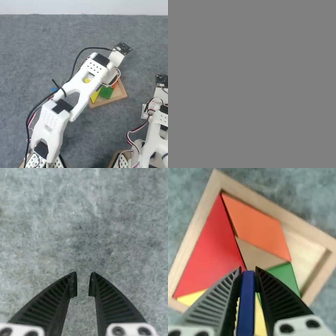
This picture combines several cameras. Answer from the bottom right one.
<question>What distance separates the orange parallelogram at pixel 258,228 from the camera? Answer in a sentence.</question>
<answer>From where the picture was taken, the orange parallelogram at pixel 258,228 is about 4.8 inches away.</answer>
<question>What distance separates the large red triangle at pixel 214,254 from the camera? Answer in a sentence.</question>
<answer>From where the picture was taken, the large red triangle at pixel 214,254 is about 5.2 inches away.</answer>
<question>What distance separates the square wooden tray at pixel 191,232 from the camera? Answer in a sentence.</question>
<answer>From where the picture was taken, the square wooden tray at pixel 191,232 is about 5.0 inches away.</answer>
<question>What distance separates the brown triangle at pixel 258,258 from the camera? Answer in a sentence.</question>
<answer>From where the picture was taken, the brown triangle at pixel 258,258 is about 5.2 inches away.</answer>
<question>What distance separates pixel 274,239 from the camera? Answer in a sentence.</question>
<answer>From where the picture was taken, pixel 274,239 is about 4.9 inches away.</answer>
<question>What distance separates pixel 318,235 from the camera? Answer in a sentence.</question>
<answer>From where the picture was taken, pixel 318,235 is about 4.9 inches away.</answer>
